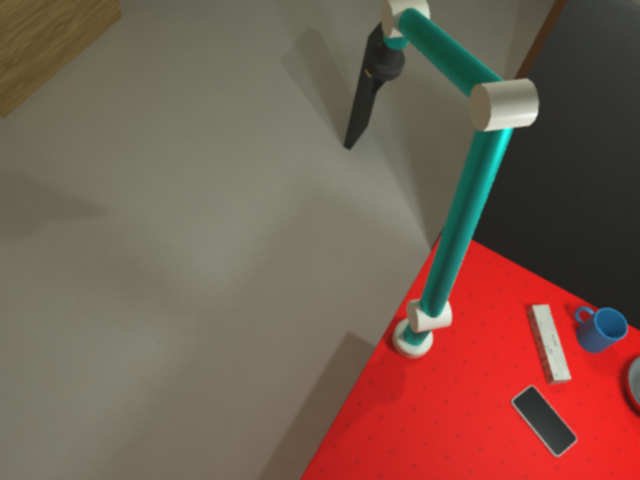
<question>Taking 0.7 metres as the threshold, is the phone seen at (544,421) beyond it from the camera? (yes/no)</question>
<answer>yes</answer>
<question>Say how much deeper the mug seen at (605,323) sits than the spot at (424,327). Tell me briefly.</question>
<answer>Approximately 0.22 metres.</answer>
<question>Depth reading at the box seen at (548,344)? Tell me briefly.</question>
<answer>Maybe 1.56 metres.</answer>
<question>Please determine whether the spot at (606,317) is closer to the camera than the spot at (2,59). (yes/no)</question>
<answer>yes</answer>
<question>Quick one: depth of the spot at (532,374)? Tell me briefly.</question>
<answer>Looks like 1.55 metres.</answer>
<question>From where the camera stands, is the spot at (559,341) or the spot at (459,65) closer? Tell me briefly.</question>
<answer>The spot at (459,65) is closer to the camera.</answer>
